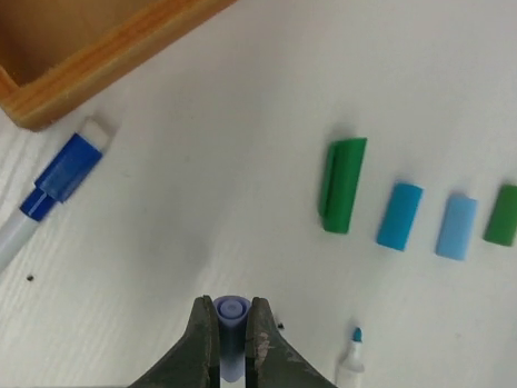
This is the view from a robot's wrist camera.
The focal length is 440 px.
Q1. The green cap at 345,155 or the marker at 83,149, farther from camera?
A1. Probably the green cap.

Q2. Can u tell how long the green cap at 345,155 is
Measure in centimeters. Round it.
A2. Maybe 4 cm.

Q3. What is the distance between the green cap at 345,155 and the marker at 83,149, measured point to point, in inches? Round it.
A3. Best guess: 4 in.

